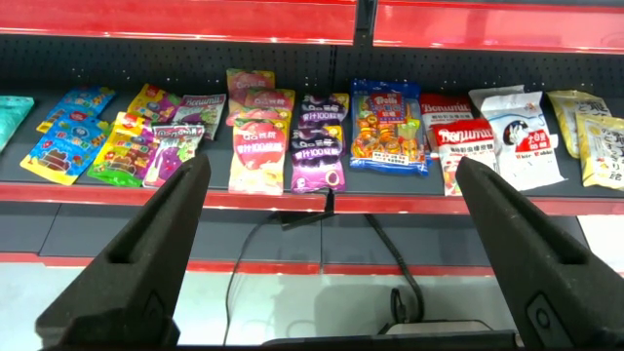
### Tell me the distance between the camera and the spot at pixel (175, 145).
0.650 meters

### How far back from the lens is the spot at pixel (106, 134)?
0.695 meters

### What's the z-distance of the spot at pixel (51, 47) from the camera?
0.691 meters

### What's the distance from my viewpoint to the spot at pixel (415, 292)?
1.006 meters

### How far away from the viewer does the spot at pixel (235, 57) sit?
0.713 meters

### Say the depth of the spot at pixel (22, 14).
0.304 meters

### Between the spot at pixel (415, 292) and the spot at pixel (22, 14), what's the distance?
1.061 meters

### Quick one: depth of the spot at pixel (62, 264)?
1.005 meters

